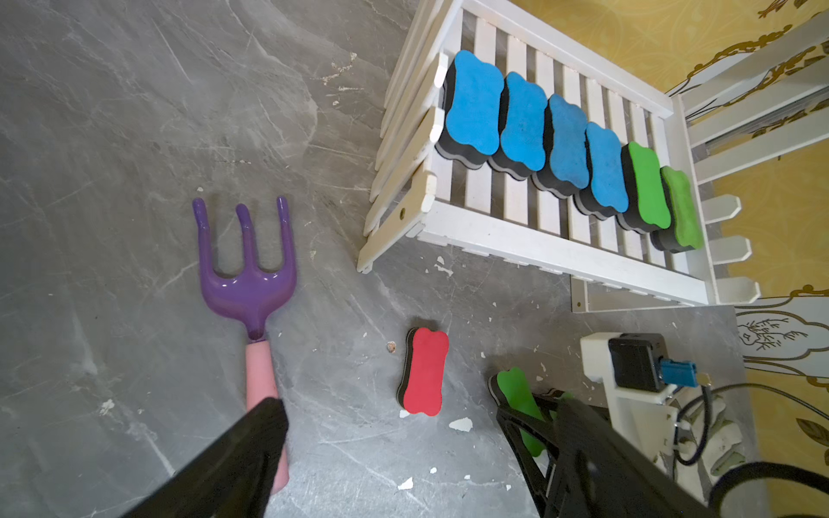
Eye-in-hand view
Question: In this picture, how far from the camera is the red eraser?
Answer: Close to 26.2 cm.

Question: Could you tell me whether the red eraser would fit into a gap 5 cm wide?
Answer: yes

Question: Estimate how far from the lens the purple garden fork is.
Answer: About 24.1 cm.

